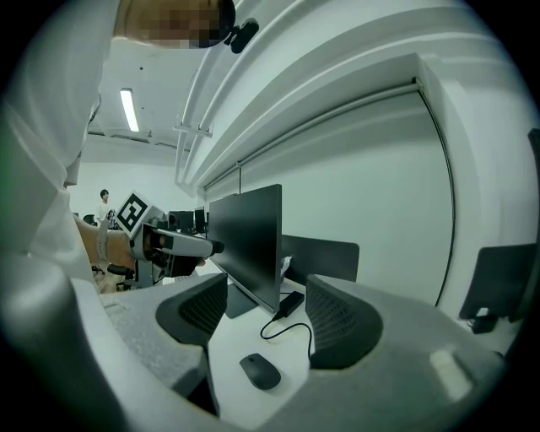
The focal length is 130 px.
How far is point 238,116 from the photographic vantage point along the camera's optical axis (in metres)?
0.960

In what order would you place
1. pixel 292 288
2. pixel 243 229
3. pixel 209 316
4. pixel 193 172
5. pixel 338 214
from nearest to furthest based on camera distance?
pixel 209 316
pixel 243 229
pixel 292 288
pixel 338 214
pixel 193 172

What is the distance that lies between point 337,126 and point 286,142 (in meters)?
0.426

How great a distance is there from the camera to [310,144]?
0.789m

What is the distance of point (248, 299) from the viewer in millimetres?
471

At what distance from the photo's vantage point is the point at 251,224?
353mm

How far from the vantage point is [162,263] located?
0.184 metres

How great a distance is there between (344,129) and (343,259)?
0.719 meters

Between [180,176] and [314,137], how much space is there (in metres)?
2.966

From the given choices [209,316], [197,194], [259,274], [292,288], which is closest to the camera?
[209,316]

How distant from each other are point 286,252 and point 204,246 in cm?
52.0

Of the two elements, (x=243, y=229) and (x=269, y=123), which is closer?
(x=243, y=229)

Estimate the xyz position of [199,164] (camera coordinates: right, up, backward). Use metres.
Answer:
(-1.149, 0.849, -1.922)

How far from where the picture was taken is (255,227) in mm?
341

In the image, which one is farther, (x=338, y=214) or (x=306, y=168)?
(x=306, y=168)

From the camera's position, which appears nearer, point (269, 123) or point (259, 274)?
point (259, 274)

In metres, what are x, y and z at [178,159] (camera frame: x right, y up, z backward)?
(-1.420, 0.868, -1.698)

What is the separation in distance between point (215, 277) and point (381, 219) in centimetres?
73.4

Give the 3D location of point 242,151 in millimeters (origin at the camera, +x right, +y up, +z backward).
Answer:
(-267, 670, -1262)

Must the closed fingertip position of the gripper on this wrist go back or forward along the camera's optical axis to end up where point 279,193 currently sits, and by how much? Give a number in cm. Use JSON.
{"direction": "forward", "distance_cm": 18.0}

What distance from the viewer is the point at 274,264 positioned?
0.282m

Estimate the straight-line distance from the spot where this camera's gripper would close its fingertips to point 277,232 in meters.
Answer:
0.177

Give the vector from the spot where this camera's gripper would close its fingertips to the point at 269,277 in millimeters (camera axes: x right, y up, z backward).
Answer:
(11, -101, -187)

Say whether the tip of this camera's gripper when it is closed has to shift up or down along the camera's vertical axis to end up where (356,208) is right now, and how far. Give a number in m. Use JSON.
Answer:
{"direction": "up", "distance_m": 0.083}

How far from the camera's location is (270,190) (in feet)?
0.993

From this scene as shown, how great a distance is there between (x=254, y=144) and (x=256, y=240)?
1089mm

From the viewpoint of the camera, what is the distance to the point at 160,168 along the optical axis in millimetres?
2575
